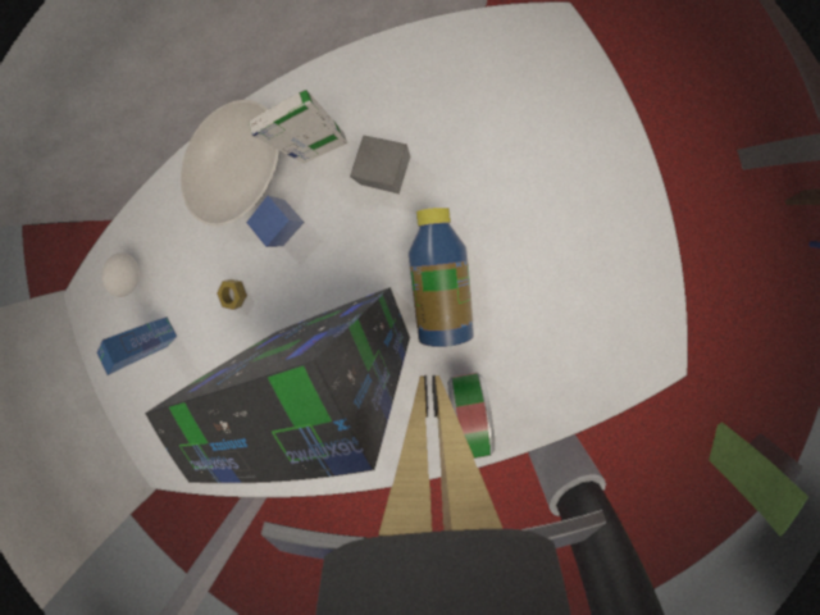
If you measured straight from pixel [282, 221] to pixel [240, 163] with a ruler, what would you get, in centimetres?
11.6
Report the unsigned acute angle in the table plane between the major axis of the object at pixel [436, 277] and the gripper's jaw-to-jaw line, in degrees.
83
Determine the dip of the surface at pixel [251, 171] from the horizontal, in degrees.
0
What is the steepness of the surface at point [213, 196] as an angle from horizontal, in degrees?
36
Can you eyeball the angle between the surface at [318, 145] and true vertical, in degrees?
0
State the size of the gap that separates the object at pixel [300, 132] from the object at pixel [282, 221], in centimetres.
4.3
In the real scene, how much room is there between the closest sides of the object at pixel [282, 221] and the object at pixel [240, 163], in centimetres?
0.5
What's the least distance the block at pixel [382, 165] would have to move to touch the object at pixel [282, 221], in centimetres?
7.0
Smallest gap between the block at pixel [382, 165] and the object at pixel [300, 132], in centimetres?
2.6
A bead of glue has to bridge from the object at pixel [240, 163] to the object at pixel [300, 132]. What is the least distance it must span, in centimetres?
0.7
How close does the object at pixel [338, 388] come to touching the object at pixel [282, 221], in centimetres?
8.3
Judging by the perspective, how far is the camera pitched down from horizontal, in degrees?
77
